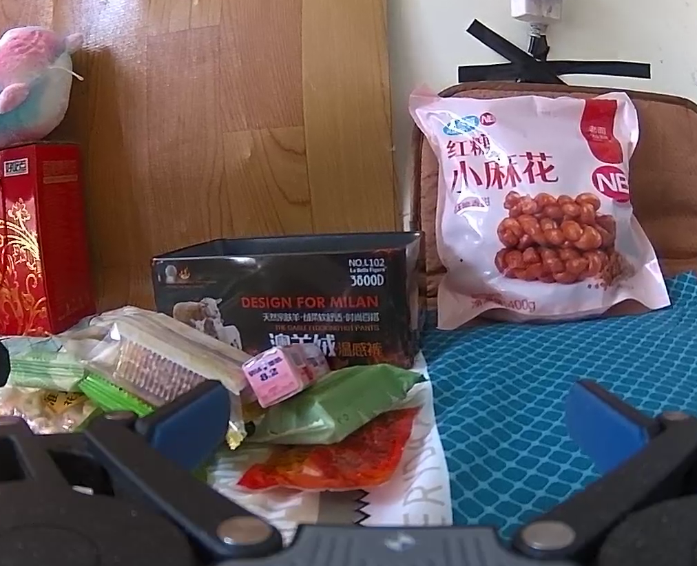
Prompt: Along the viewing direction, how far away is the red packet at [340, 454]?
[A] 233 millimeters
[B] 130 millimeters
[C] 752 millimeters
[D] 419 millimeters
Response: [A] 233 millimeters

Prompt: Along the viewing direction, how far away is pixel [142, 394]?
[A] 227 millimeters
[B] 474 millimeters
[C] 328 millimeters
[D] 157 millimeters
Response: [A] 227 millimeters

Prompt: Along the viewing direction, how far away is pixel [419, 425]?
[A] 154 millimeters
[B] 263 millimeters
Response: [B] 263 millimeters

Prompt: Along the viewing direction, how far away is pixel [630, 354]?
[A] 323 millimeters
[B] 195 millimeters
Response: [A] 323 millimeters

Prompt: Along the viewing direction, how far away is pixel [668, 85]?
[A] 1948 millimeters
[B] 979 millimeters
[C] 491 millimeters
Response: [C] 491 millimeters

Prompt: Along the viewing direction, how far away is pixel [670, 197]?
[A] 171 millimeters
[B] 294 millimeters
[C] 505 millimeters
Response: [C] 505 millimeters

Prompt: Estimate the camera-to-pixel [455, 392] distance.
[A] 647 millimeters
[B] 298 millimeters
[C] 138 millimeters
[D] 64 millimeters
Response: [B] 298 millimeters

